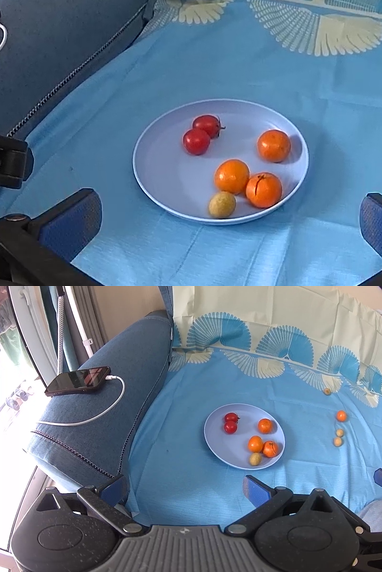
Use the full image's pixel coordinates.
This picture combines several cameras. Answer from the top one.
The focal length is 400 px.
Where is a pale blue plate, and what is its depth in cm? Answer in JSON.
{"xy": [156, 175], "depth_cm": 43.8}
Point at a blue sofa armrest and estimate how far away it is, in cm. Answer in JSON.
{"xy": [65, 21], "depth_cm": 54.4}
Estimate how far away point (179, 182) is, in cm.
43.6
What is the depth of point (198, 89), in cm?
58.1
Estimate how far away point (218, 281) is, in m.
0.340
